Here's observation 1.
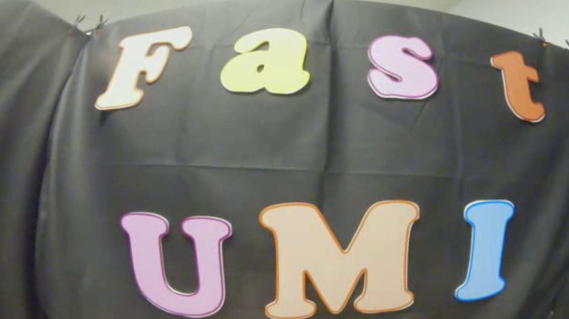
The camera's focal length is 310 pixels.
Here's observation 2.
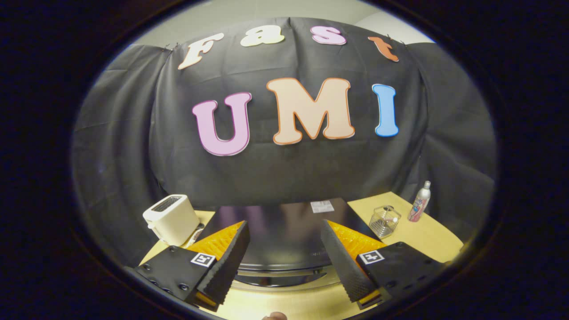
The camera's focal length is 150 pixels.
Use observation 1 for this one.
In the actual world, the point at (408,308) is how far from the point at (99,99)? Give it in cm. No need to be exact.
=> 107 centimetres
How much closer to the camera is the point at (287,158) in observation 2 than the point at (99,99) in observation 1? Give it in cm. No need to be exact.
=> 22 centimetres
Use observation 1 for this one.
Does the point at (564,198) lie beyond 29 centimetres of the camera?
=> yes
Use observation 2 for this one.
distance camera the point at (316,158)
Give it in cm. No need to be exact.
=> 58 centimetres
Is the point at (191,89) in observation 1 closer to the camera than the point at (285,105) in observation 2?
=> no
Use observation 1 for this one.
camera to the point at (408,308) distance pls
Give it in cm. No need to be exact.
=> 57 centimetres
